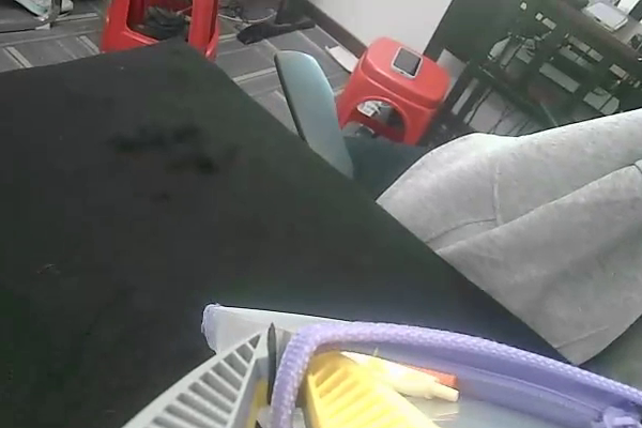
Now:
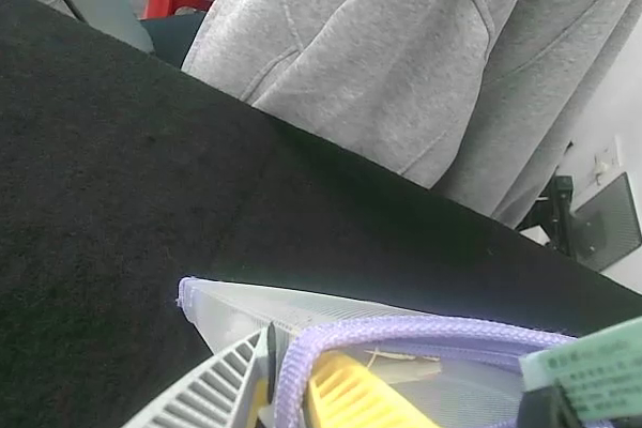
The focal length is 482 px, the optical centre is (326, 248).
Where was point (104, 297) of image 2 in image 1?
hidden
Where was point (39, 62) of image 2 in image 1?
[281, 178]
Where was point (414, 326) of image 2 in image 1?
moved
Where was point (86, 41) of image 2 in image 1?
[317, 168]
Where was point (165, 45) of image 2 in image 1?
[367, 175]
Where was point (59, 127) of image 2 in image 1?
[285, 236]
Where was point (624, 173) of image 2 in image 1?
out of view
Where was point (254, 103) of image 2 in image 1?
[437, 250]
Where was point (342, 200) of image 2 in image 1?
hidden
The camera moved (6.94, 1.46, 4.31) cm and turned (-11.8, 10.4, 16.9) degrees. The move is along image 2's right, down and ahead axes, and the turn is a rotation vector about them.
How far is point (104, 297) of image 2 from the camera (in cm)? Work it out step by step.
Match in image 1: hidden, so can't triangulate
Depth by eye ≈ 29.1 cm
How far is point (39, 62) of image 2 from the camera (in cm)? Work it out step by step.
Match in image 1: (281, 178)
Lens distortion: small
Without the rotation = (281, 178) rotated by (11.8, -10.4, -16.9) degrees = (151, 100)
Shift in x = 151 - 39 = 112 px
Pixels from centre = 151 - 326 = -175 px
Depth = (focal length · move right - pixels from centre · move ahead) / shift = (482 · 6.94 - (-175) · 4.31) / 112 = (3345.08 - (-754.25)) / 112 = 4099.33 / 112 = 36.6 cm
